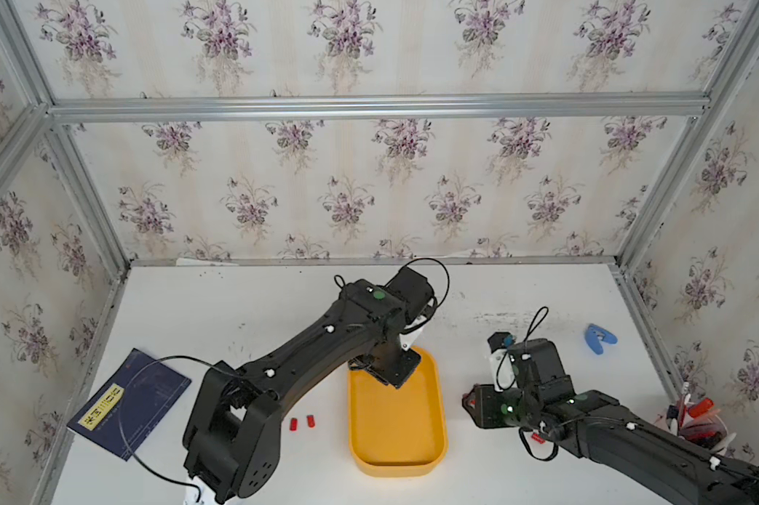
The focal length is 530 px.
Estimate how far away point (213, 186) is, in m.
1.115
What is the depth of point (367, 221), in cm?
118.5
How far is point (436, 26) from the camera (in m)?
0.894
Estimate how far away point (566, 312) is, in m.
1.138
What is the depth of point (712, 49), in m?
0.917
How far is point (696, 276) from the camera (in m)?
1.061
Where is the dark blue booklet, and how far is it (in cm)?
(118, 418), 96.2 cm
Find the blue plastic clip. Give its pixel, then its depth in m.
(593, 333), 1.085 m
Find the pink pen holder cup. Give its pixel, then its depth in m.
(702, 423), 0.861 m
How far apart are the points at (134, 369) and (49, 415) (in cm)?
17.5
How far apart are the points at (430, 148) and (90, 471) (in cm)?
87.4
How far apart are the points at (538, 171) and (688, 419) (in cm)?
55.3
